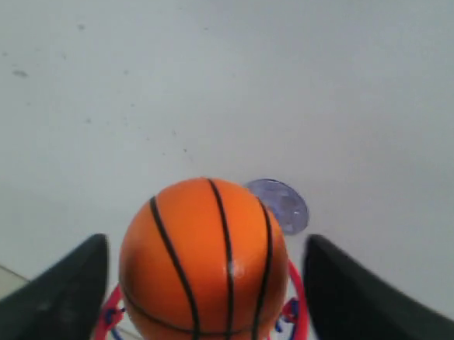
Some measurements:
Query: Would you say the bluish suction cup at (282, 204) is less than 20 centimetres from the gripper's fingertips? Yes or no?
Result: Yes
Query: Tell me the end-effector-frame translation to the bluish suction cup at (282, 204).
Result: Right by 4.3 centimetres, down by 2.8 centimetres and forward by 9.3 centimetres
